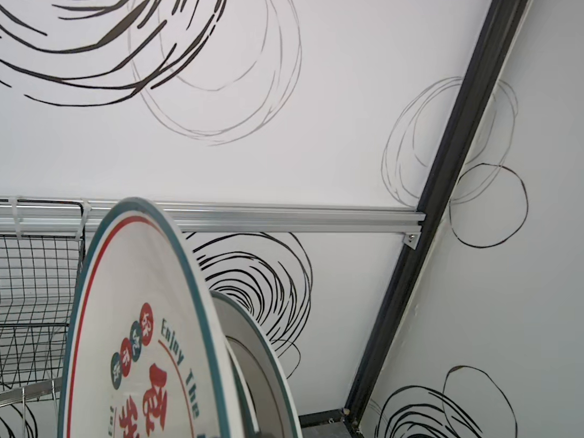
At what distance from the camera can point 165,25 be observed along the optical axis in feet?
1.280

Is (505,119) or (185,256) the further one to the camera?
(505,119)

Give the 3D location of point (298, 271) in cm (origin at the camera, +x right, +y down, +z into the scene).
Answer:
(0.8, 8.4, 60.0)

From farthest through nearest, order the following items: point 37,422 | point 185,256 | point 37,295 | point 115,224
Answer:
point 37,422 > point 37,295 > point 115,224 > point 185,256

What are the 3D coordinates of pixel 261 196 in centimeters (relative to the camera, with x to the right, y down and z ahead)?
(-4.7, -2.9, 51.5)

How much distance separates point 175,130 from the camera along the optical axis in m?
0.432

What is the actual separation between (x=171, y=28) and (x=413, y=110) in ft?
1.156

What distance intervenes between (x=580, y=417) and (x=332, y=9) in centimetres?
53.0

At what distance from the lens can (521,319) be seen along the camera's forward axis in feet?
1.686

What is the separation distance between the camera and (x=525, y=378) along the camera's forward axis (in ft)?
1.656

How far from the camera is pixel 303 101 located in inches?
19.24

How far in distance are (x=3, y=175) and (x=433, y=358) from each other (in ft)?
2.220

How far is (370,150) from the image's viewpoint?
1.840ft

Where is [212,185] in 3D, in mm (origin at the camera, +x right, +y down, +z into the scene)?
(-110, -42, 479)

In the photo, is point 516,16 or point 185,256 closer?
point 185,256

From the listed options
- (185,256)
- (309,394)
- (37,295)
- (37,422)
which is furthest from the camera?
(309,394)

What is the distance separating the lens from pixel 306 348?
0.675 metres

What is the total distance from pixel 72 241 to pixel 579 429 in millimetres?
628

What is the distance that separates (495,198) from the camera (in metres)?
0.559

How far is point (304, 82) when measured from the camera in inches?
18.88

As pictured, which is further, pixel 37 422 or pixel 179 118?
pixel 37 422

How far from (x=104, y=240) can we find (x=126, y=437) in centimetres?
9.3

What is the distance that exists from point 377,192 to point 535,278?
0.227 meters
